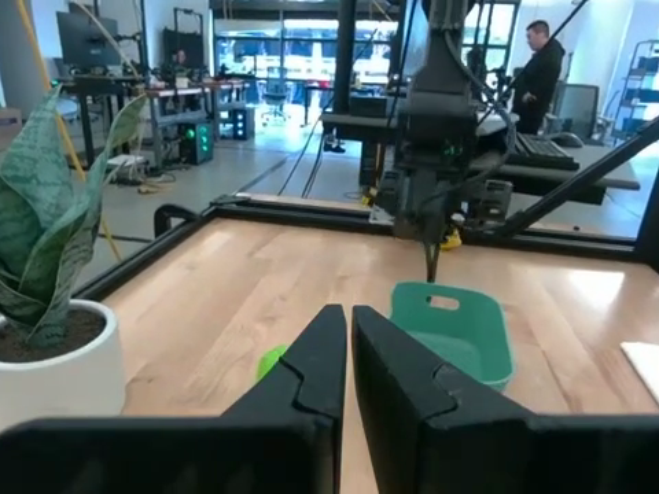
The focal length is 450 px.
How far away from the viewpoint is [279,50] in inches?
183.45

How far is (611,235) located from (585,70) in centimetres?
440.0

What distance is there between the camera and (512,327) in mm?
504

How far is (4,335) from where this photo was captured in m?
0.32

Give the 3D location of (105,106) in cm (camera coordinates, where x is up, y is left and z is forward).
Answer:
(121.3, 193.7, 374.1)

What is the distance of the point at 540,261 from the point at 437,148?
318 mm

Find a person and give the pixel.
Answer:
(542, 69)

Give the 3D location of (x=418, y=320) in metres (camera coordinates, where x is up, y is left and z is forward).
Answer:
(-0.077, -0.092, 0.468)

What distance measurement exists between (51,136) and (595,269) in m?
0.70

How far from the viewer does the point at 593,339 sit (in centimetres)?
49.1

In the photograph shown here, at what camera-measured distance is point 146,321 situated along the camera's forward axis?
46.5cm

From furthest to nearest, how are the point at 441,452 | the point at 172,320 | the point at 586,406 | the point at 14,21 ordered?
the point at 14,21, the point at 172,320, the point at 586,406, the point at 441,452

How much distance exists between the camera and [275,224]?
775mm

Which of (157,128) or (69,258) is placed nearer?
(69,258)

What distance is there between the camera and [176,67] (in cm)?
440.4

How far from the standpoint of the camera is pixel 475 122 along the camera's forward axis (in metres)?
0.46

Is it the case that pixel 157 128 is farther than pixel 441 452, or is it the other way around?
pixel 157 128

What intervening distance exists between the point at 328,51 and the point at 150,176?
2.20m
